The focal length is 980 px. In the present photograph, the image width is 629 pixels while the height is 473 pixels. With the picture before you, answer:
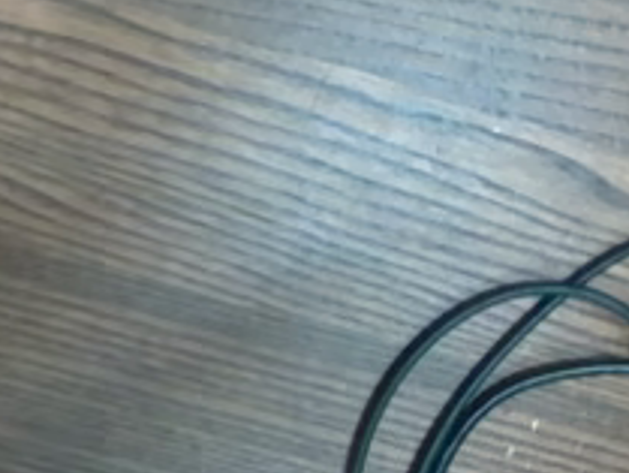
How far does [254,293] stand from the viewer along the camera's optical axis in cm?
28.1

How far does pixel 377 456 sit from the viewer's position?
0.288 metres

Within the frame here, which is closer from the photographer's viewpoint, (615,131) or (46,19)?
(46,19)

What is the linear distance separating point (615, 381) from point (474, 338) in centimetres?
4.6

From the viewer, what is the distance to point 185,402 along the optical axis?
11.03 inches

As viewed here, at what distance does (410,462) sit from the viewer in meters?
0.290

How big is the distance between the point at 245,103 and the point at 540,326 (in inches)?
4.28

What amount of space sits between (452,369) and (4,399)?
0.128m

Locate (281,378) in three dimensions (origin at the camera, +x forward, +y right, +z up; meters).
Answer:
(0.283, -0.010, -0.040)

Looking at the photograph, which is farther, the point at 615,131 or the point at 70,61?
the point at 615,131

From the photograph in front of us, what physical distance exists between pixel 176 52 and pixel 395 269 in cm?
8.8

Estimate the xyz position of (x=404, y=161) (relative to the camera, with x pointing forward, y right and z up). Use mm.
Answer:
(284, 26, 22)

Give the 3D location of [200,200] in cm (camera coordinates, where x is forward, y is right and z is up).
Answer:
(27.7, -3.2, 1.1)

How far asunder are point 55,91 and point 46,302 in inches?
2.32

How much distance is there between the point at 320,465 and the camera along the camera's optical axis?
0.939 feet

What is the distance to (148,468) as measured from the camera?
0.280 meters

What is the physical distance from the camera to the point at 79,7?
0.885ft

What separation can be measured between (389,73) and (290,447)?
0.365ft

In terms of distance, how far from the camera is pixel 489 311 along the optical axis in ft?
0.951

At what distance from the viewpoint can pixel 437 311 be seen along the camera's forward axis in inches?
11.33
